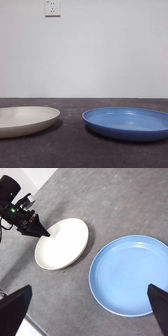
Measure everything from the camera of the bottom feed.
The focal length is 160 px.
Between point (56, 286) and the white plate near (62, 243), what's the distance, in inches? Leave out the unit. 6.1
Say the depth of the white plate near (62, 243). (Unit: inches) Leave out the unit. 21.1
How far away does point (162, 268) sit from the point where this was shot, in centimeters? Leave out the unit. 34.3
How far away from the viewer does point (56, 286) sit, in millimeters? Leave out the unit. 455
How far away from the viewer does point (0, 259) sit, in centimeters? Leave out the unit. 65.4
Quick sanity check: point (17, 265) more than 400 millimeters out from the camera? Yes
